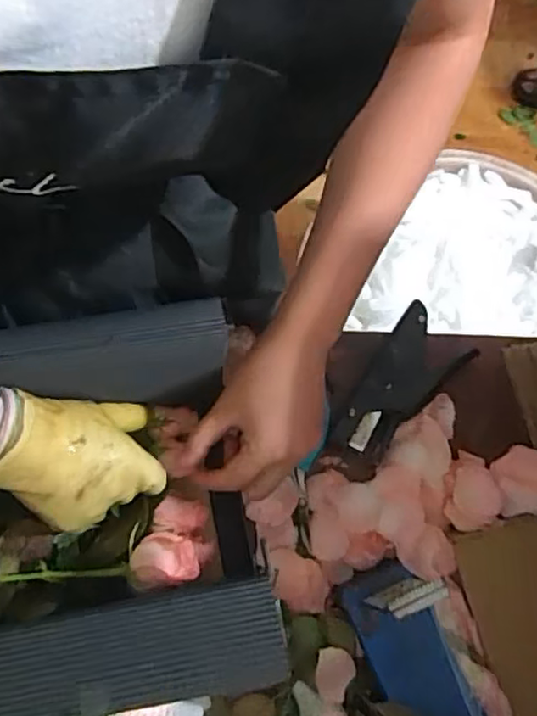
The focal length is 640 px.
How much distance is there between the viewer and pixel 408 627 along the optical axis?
19.40 inches

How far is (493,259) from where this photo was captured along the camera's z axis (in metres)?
1.184

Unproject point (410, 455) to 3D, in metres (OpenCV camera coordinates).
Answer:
(0.120, 0.084, 0.559)

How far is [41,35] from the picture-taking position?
222 millimetres

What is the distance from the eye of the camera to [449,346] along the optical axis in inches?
23.28

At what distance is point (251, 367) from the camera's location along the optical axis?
0.447m

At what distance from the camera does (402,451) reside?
56.2 cm

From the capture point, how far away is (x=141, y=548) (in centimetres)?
45.7

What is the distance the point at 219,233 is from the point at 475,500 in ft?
1.020

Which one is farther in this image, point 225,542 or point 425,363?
point 425,363

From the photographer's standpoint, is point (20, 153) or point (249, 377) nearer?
point (20, 153)

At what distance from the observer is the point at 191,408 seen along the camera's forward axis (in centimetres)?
52.8

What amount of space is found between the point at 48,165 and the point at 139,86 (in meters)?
0.053

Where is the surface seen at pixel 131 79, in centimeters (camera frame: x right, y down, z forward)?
(-5.0, -10.0, 22.8)

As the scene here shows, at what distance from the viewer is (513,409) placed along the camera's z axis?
1.962 feet

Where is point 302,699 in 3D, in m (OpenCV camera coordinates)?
(0.025, 0.259, 0.480)

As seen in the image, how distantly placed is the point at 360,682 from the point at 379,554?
0.097 m

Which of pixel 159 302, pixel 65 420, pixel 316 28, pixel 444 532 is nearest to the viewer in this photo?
pixel 316 28

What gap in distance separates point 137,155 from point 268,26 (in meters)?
0.072

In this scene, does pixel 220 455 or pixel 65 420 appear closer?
pixel 65 420

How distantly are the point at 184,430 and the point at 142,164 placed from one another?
0.286 meters

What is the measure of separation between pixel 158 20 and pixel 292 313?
0.236m

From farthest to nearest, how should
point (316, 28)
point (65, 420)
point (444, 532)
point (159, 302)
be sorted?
point (444, 532) > point (159, 302) > point (65, 420) > point (316, 28)
